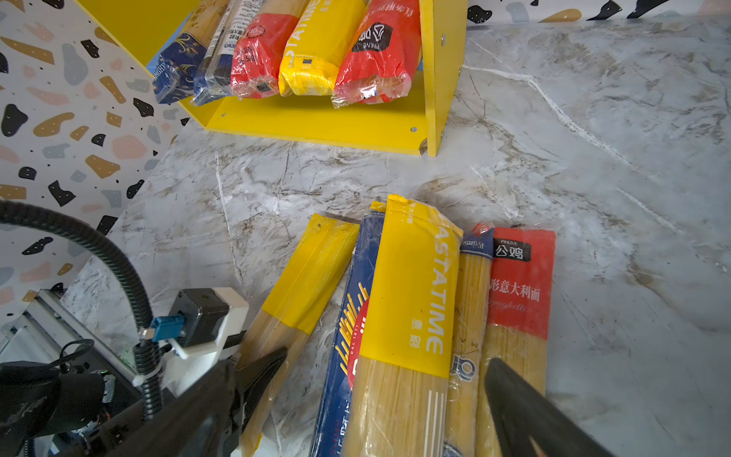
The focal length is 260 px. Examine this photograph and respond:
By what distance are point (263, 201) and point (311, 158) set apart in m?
0.108

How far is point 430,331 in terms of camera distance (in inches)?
8.72

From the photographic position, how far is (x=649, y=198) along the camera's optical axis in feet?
0.931

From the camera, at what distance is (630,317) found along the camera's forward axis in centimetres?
24.8

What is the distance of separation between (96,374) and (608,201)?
2.295 feet

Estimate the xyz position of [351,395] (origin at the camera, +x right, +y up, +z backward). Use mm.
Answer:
(-8, -144, -231)

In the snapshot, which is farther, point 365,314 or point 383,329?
point 365,314

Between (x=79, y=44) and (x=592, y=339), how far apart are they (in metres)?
0.909

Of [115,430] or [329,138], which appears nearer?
[115,430]

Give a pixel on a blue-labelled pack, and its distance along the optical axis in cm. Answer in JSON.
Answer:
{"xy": [470, 301], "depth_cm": 24.8}

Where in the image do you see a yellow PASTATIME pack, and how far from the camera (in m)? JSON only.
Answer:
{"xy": [411, 296], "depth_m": 0.233}

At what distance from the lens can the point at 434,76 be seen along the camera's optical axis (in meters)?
0.273

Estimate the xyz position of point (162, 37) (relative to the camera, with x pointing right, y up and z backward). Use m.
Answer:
(-0.356, 0.317, -0.462)

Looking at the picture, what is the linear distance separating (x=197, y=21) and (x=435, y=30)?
1.105 ft

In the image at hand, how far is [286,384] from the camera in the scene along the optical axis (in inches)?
12.23

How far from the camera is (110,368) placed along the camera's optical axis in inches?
15.14

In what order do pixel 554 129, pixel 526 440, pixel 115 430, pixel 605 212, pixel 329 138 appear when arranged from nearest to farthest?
pixel 526 440 < pixel 115 430 < pixel 605 212 < pixel 554 129 < pixel 329 138

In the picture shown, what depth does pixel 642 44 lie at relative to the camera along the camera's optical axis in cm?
36.3

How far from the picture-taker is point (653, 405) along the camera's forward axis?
0.220 meters

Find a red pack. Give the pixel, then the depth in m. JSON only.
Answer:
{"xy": [520, 292], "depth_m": 0.251}
